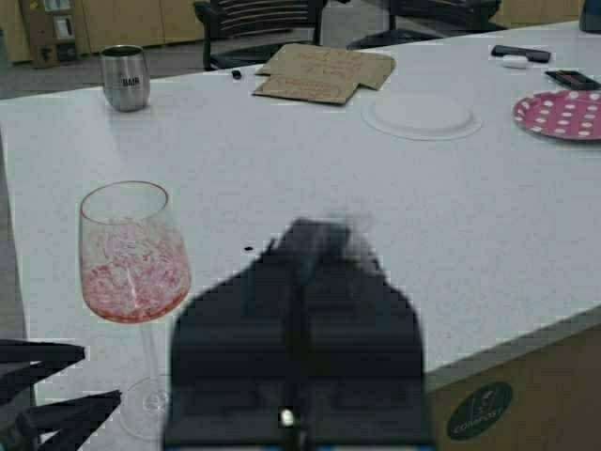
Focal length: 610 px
Depth of the point at (x=174, y=170) from the viewer? Use centimetres.
90.0cm
Estimate depth: the point at (x=430, y=320). Use centimetres.
62.8cm
Please report the distance between the lens and the point at (x=45, y=69). Use centimetres.
387.8cm
Measure the straight-line distance from the point at (x=560, y=63) to the point at (x=541, y=341). Use centimetres.
89.4cm
i need the depth for the point at (x=508, y=350)
Use centimetres.
61.9cm
What distance separates the point at (x=560, y=63) from the camera? Use centimetres.
133.8cm
